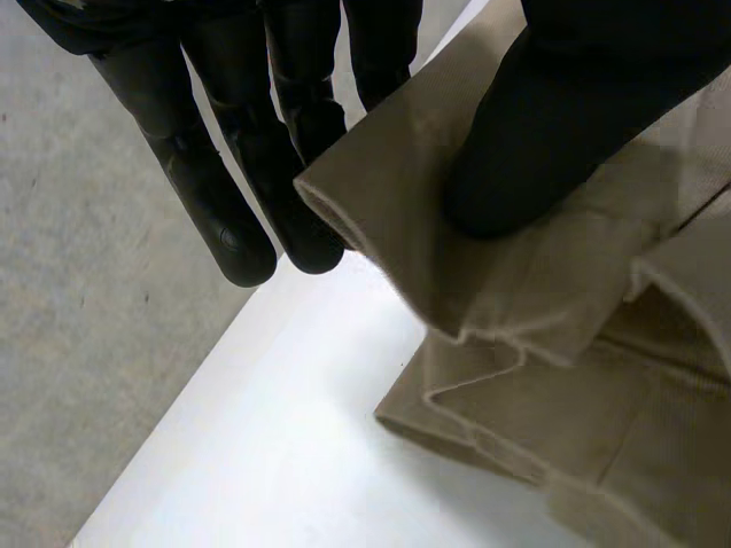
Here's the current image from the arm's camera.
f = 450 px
What's the range from the camera to pixel (348, 289)?
A) 36.6cm B) 16.7cm
A

What's nearer the camera in this picture, pixel (258, 213) or pixel (63, 175)?
A) pixel (63, 175) B) pixel (258, 213)
A

Depth reading at pixel (337, 360)?
A) 30.6cm B) 43.0cm
A

